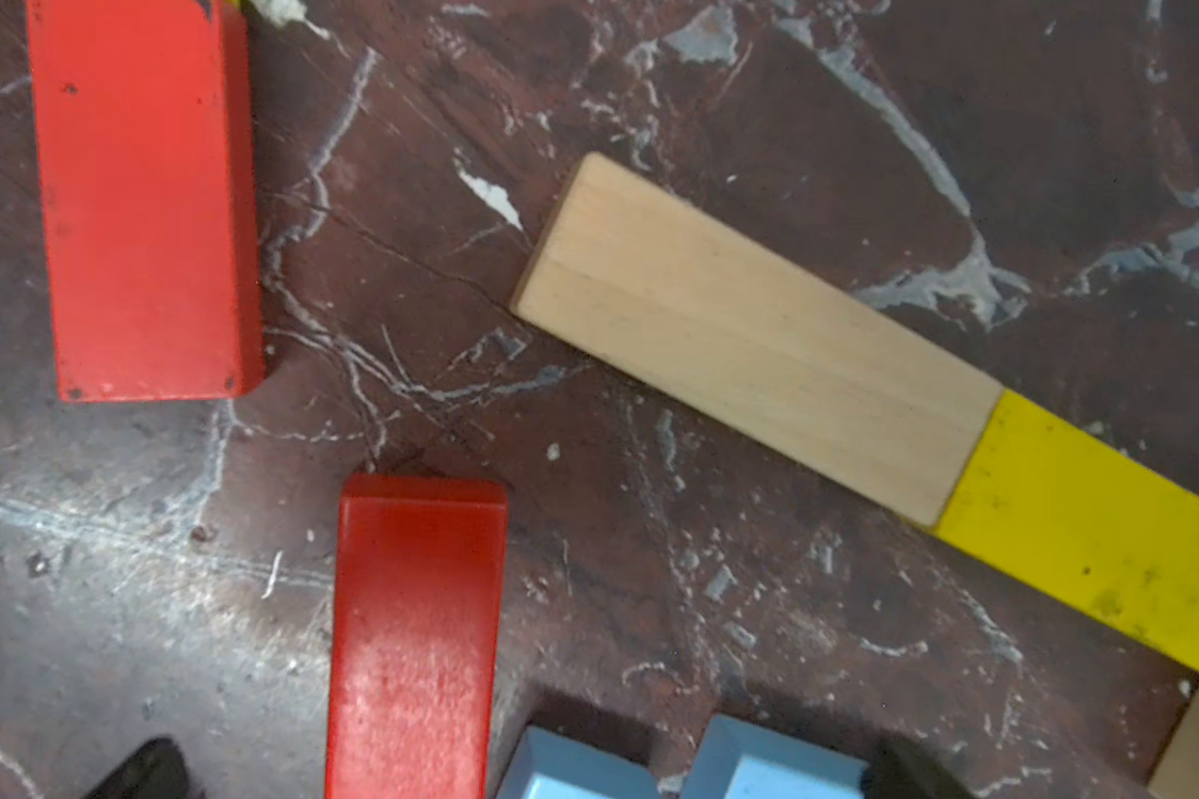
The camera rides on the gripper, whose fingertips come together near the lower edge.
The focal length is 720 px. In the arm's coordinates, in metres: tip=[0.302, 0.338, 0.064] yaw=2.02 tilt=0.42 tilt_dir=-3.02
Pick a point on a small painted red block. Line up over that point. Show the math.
Small painted red block: at (422, 531)
Spot straight below the gripper: (499, 646)
Offset right in the picture: about -0.014 m
Offset up in the picture: about 0.021 m
Picture right, in the arm's axes = (cos(yaw), sin(yaw)) = (cos(2.02), sin(2.02)) = (-0.434, 0.901)
Picture up, in the arm's axes = (-sin(yaw), cos(yaw)) = (-0.901, -0.434)
Move = offset right * picture right + offset up * picture up = -0.014 * (-0.434, 0.901) + 0.021 * (-0.901, -0.434) = (-0.013, -0.022) m
Goal = tip + move = (0.302, 0.338) + (-0.013, -0.022) = (0.289, 0.316) m
Length of the move = sqrt((-0.013)^2 + (-0.022)^2) = 0.026 m
Already lined up (within 0.02 m)? 0.026 >= 0.02, so no
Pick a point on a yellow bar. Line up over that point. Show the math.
Yellow bar: at (1055, 510)
Spot straight below the gripper: (499, 646)
Offset right in the picture: about 0.109 m
Offset up in the picture: about 0.022 m
Picture right, in the arm's axes = (cos(yaw), sin(yaw)) = (cos(2.02), sin(2.02)) = (-0.434, 0.901)
Picture up, in the arm's axes = (-sin(yaw), cos(yaw)) = (-0.901, -0.434)
Move = offset right * picture right + offset up * picture up = 0.109 * (-0.434, 0.901) + 0.022 * (-0.901, -0.434) = (-0.067, 0.089) m
Goal = tip + move = (0.302, 0.338) + (-0.067, 0.089) = (0.235, 0.427) m
Length of the move = sqrt((-0.067)^2 + 0.089^2) = 0.111 m
Already lined up (within 0.02 m)? 0.111 >= 0.02, so no
